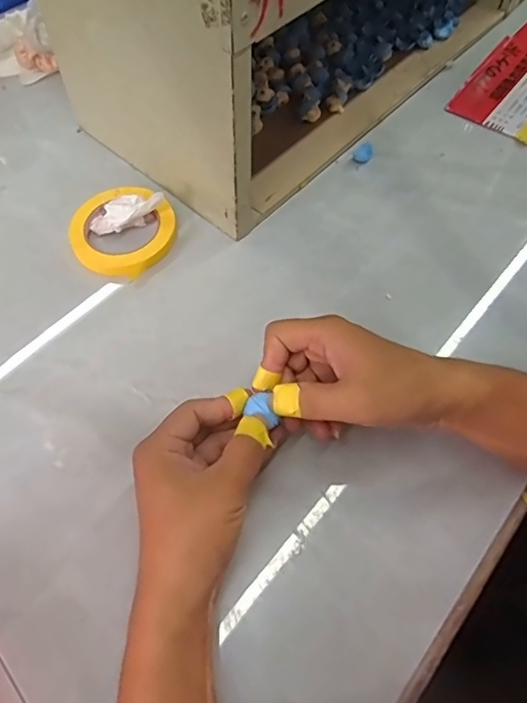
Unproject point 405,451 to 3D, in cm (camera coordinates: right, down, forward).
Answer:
(10.4, 6.9, 41.6)

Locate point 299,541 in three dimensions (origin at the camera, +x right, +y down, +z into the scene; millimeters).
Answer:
(22, 129, 399)

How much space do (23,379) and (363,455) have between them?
0.291 meters

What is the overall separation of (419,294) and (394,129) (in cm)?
22.7

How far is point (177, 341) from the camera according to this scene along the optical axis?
1.517 feet

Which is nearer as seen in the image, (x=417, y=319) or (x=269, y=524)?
(x=269, y=524)

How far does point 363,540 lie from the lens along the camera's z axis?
1.317ft

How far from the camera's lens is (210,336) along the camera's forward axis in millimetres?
466

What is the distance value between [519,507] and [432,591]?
90 millimetres

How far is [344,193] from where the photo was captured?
0.542 meters

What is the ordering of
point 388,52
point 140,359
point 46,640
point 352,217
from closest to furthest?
point 46,640 < point 140,359 < point 352,217 < point 388,52

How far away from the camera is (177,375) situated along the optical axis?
447 mm

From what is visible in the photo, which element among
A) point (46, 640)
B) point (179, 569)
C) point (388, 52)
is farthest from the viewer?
point (388, 52)

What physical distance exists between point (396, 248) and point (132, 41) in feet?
1.057

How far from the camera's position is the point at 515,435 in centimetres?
38.0

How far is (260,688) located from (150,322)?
0.899ft

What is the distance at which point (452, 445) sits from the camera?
41.7 centimetres

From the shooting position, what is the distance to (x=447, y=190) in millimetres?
558

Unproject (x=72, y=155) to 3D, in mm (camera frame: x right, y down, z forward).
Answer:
(-228, -234, 551)

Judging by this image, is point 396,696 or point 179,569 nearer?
point 179,569

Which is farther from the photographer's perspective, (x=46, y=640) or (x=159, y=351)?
(x=159, y=351)

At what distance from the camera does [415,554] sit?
1.314 ft

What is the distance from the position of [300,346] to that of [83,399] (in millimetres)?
194
